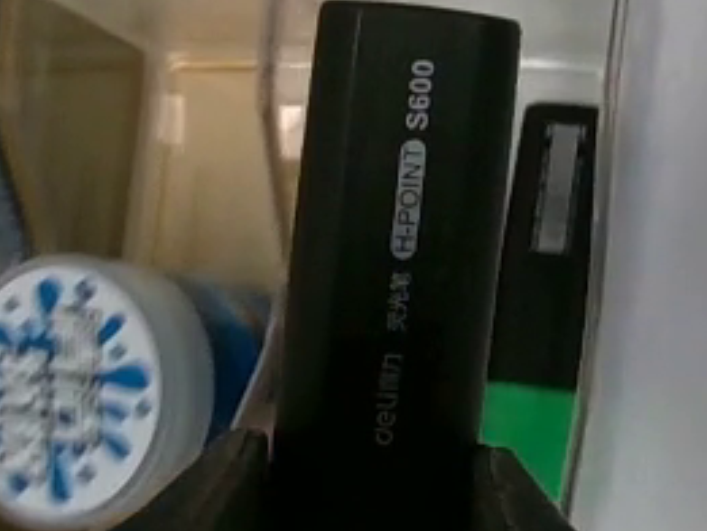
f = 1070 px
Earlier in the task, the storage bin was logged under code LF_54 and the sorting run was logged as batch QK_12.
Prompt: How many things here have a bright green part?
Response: Only one thing has a bright green part.

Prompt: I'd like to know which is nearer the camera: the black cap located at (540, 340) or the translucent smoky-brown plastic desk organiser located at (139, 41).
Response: The black cap

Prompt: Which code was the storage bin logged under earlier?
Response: LF_54

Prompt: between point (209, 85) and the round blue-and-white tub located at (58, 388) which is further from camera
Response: Point (209, 85)

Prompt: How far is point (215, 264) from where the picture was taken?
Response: Approx. 32.0 centimetres

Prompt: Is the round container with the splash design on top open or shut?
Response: Shut, with its lid on.

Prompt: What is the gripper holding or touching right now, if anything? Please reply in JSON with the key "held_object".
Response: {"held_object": "black deli H-Point S600 highlighter"}

